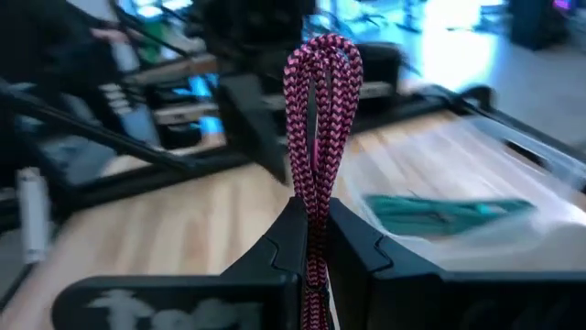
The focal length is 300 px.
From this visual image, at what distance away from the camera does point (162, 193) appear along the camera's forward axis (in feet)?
1.725

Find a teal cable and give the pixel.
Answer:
(448, 213)

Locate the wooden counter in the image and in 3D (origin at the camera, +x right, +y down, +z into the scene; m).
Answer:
(174, 228), at (-0.174, 0.097, 0.442)

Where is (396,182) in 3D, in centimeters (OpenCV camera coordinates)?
(14.7, 2.7, 41.9)

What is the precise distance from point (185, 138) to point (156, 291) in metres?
0.204

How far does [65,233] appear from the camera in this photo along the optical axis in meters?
0.491

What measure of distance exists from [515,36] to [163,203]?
3569mm

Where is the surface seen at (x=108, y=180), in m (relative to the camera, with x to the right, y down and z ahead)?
(-0.354, 0.032, 0.574)

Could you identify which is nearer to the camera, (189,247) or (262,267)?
(262,267)

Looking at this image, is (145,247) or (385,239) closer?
(385,239)

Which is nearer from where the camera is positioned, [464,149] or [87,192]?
[464,149]

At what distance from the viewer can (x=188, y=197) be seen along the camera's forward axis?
0.499m

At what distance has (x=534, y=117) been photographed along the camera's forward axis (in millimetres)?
1851

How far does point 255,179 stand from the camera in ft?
1.647

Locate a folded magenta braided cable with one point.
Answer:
(320, 119)

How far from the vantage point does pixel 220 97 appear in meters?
0.201

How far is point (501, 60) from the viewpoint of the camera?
2.657 meters

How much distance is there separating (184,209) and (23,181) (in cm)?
26.7

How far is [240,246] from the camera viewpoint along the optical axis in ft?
1.268

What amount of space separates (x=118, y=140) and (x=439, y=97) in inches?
22.29
